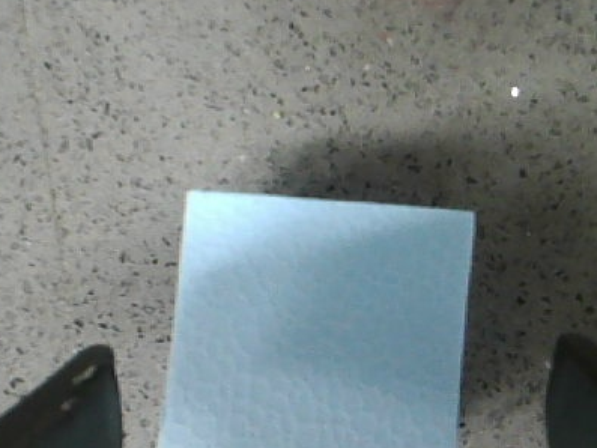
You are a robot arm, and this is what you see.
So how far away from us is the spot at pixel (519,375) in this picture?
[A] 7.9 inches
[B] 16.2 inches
[A]
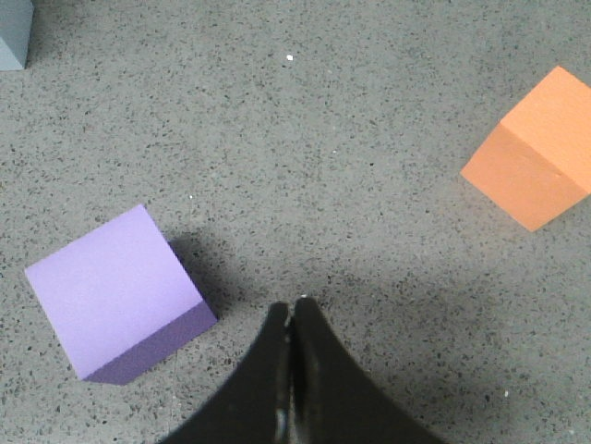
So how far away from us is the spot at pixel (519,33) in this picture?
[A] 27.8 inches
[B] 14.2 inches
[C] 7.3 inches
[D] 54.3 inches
[B]
